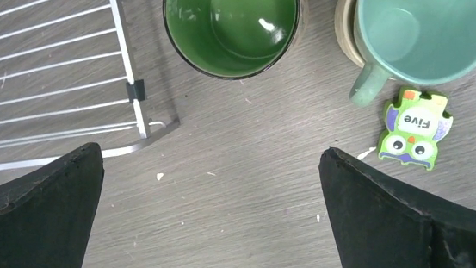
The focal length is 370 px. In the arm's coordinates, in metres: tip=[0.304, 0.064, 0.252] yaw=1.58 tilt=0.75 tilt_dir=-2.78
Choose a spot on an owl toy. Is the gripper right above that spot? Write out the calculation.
Owl toy: pixel (418, 121)
Spot straight below the gripper: (286, 87)
Gap right in the image ≈ 0.119 m
Gap up in the image ≈ -0.025 m
Image right, in the arm's axes = (cos(yaw), sin(yaw)) = (cos(1.58), sin(1.58)) = (-0.009, 1.000)
Image up, in the arm's axes = (-sin(yaw), cos(yaw)) = (-1.000, -0.009)
Move = gap right × image right + gap up × image up = 0.119 × (-0.009, 1.000) + (-0.025) × (-1.000, -0.009) = (0.024, 0.119) m
Goal = tip + move = (0.304, 0.064) + (0.024, 0.119) = (0.328, 0.183) m
Length of the move = √(0.024² + 0.119²) = 0.121 m
Lined up (within 0.02 m)? 0.121 ≥ 0.02, so no
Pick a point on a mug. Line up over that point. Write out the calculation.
Mug: pixel (236, 6)
Spot straight below the gripper: (286, 87)
Gap right in the image ≈ -0.050 m
Gap up in the image ≈ 0.079 m
Image right, in the arm's axes = (cos(yaw), sin(yaw)) = (cos(1.58), sin(1.58)) = (-0.009, 1.000)
Image up, in the arm's axes = (-sin(yaw), cos(yaw)) = (-1.000, -0.009)
Move = gap right × image right + gap up × image up = -0.050 × (-0.009, 1.000) + 0.079 × (-1.000, -0.009) = (-0.079, -0.051) m
Goal = tip + move = (0.304, 0.064) + (-0.079, -0.051) = (0.225, 0.013) m
Length of the move = √((-0.079)² + (-0.051)²) = 0.094 m
Lined up to begin with (within 0.02 m)? 0.094 ≥ 0.02, so no
